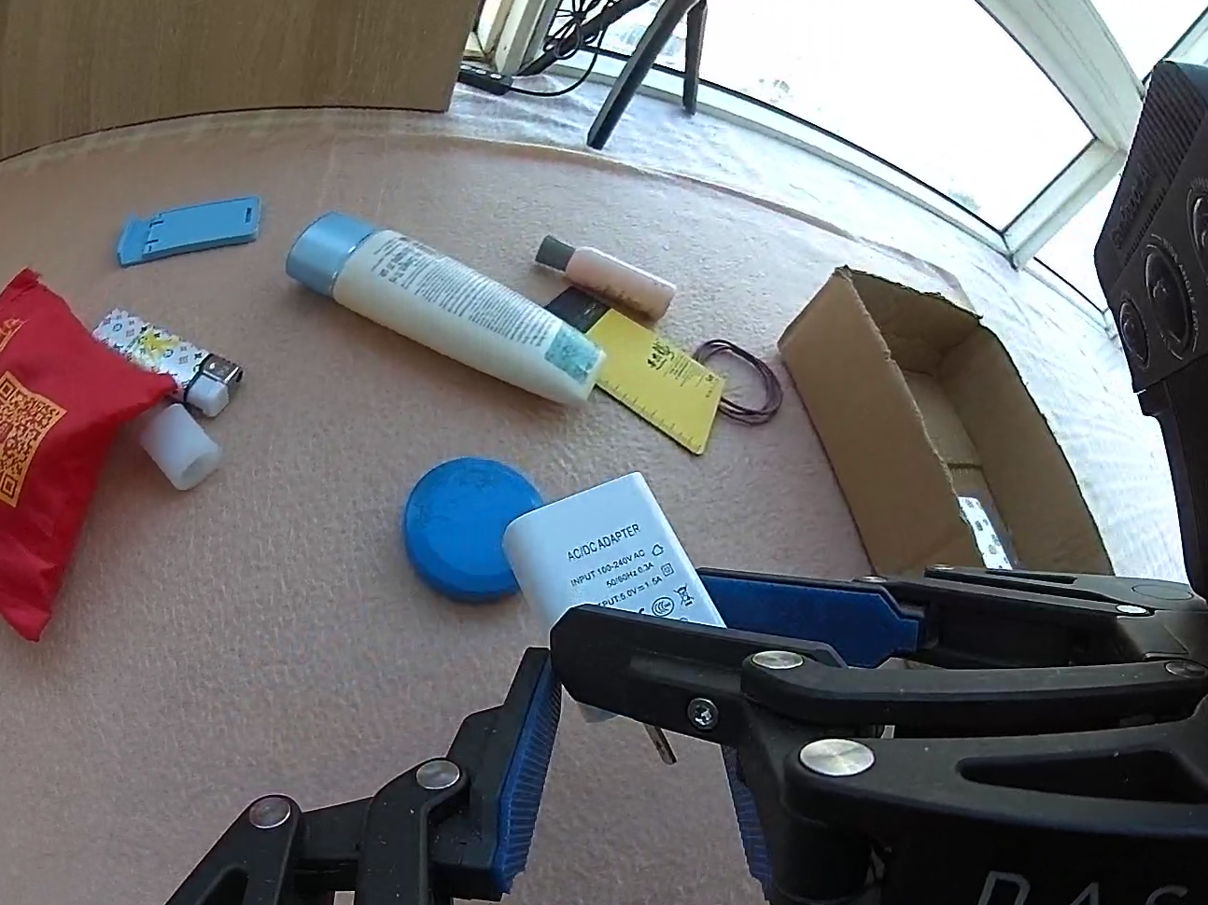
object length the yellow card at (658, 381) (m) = 0.07
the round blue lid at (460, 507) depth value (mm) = 181
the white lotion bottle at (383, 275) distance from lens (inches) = 8
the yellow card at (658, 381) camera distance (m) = 0.26
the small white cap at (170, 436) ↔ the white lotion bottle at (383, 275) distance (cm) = 10
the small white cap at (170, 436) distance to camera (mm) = 147
